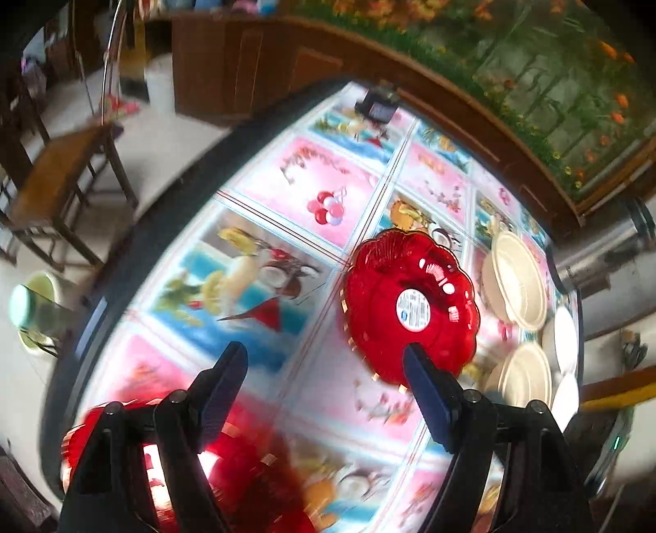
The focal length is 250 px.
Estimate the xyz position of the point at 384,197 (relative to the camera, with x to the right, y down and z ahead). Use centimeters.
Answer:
(7.3, -9.8, 29.2)

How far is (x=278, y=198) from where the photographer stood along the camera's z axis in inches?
9.77

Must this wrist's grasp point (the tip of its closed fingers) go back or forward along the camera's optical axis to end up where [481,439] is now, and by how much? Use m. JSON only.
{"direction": "back", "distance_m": 0.080}

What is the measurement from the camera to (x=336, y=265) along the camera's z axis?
239 millimetres

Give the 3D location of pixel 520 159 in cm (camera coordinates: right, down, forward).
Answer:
(90.9, -55.3, 81.7)

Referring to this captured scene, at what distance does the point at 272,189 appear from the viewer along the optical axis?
25.0 cm

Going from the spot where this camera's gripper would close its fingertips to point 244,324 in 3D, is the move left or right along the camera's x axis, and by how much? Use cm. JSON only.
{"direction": "left", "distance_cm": 6.5}

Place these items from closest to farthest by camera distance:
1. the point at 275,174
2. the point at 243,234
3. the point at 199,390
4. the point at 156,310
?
the point at 199,390, the point at 156,310, the point at 243,234, the point at 275,174

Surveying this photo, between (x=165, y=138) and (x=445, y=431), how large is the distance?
5.342ft

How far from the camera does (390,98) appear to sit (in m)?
0.317

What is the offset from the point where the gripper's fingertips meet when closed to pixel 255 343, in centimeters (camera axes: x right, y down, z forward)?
(-5.6, 1.8, 6.2)

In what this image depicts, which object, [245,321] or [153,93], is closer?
[245,321]

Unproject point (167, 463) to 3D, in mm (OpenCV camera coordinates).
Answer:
(-41, 48, 43)

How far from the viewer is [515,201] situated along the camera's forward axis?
425 millimetres

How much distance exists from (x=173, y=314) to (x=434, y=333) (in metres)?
0.250

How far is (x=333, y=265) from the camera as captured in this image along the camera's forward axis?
0.238 meters

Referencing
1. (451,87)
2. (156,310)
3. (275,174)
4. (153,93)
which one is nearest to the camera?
(156,310)

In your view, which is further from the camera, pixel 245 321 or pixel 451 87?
pixel 451 87

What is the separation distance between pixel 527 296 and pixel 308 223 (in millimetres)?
340

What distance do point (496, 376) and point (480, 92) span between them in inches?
44.85

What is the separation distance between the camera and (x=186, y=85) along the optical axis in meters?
0.953

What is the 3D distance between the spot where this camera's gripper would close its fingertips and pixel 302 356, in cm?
7.7

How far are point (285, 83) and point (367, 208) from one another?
46.23 inches

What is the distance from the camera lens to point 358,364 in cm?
21.0

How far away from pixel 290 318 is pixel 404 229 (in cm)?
16.9

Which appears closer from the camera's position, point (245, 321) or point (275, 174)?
point (245, 321)

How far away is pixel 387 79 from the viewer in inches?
32.12
